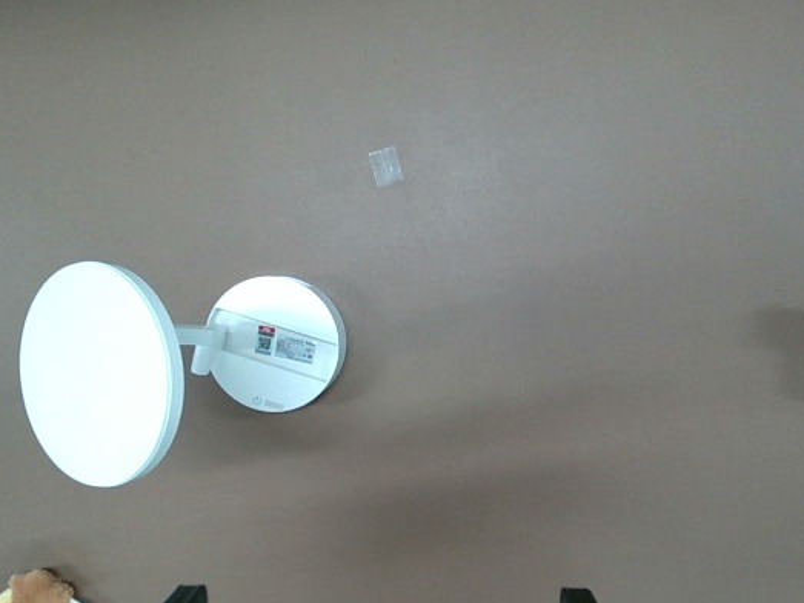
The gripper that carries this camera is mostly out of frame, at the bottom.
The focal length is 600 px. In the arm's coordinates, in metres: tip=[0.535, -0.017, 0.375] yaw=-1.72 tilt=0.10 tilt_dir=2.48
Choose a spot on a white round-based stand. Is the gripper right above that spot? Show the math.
White round-based stand: pixel (102, 373)
Spot straight below the gripper: (431, 372)
Error right in the picture ≈ -0.160 m
Error up in the picture ≈ 0.042 m
Picture right, in the arm's axes = (cos(yaw), sin(yaw)) = (cos(-1.72), sin(-1.72)) = (-0.149, -0.989)
Picture up, in the arm's axes = (-sin(yaw), cos(yaw)) = (0.989, -0.149)
Move = error right × picture right + error up × picture up = -0.160 × (-0.149, -0.989) + 0.042 × (0.989, -0.149) = (0.065, 0.152) m
Goal = tip + move = (0.535, -0.017) + (0.065, 0.152) = (0.600, 0.135) m
Distance to move = √(0.065² + 0.152²) = 0.165 m
Lined up (within 0.02 m)? 0.165 ≥ 0.02, so no
